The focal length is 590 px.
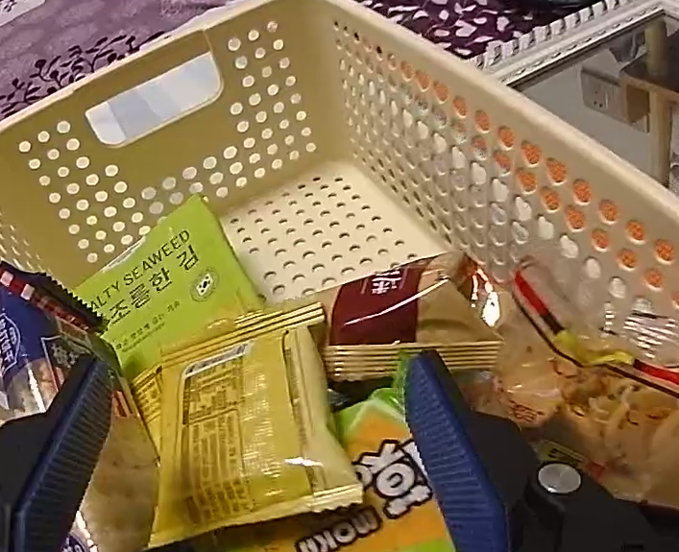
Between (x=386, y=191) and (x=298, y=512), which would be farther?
(x=386, y=191)

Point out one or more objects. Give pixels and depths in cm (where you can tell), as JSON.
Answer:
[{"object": "yellow packet", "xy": [252, 423], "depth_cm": 14.8}, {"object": "clear noodle bag", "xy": [626, 375]}, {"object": "green seaweed packet", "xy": [165, 275], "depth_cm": 23.8}, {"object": "green-orange wafer packet", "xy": [357, 548], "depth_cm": 12.4}, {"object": "basket", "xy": [453, 116], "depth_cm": 20.6}, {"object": "blue packet", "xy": [36, 337], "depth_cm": 15.5}]

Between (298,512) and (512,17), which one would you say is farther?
(512,17)

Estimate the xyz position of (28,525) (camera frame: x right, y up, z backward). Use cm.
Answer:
(-4.1, -3.6, -6.8)

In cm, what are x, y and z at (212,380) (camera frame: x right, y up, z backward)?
(-3.6, -3.1, -16.7)

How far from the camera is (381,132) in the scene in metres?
0.273

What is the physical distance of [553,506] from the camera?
7.5 cm

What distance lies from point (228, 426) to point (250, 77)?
7.64 inches

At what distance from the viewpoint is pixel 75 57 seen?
77.5 centimetres

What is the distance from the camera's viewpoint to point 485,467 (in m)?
0.086

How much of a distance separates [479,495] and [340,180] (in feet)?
0.837

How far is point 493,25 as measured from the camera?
62.0 cm

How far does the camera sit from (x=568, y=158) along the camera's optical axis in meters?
0.163

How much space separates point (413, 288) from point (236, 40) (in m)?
0.167

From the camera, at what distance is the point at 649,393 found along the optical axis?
0.117 metres

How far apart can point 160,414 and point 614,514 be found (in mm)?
132

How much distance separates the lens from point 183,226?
245mm

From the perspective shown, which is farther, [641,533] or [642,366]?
[642,366]
